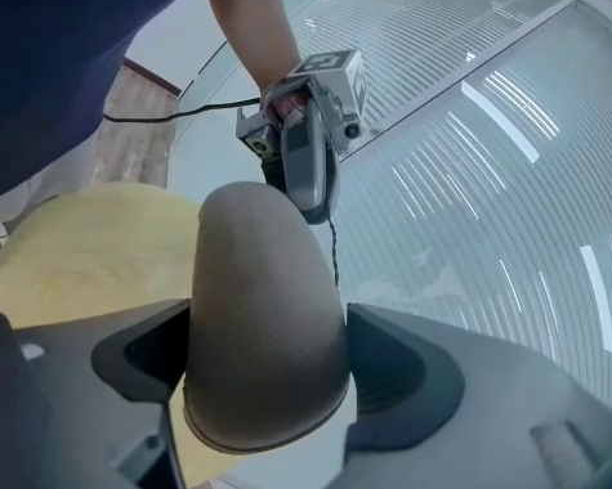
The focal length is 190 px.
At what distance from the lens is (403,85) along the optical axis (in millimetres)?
452

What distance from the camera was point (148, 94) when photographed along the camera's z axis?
119.2cm

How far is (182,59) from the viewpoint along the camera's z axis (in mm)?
1196

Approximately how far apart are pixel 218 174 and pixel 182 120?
45.87 inches

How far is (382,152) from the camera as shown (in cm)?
48.5

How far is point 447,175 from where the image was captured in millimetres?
403

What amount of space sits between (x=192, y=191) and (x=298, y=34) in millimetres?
1112

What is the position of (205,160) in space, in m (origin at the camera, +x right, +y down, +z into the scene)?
(-0.561, -0.469, 0.927)

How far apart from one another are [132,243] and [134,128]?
159.3 centimetres

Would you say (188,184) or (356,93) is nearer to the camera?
(356,93)

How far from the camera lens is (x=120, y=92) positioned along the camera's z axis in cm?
91.0

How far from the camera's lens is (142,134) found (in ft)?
3.547

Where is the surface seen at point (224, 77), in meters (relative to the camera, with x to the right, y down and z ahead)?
(-0.557, -1.213, 1.013)

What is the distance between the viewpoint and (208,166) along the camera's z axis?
2.967ft

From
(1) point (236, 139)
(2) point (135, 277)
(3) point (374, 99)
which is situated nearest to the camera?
(2) point (135, 277)

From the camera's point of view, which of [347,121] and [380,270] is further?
[380,270]

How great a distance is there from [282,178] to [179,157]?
4.636ft

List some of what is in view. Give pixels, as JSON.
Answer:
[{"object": "glasses case", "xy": [262, 296]}, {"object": "thin dark cord", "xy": [334, 250]}]
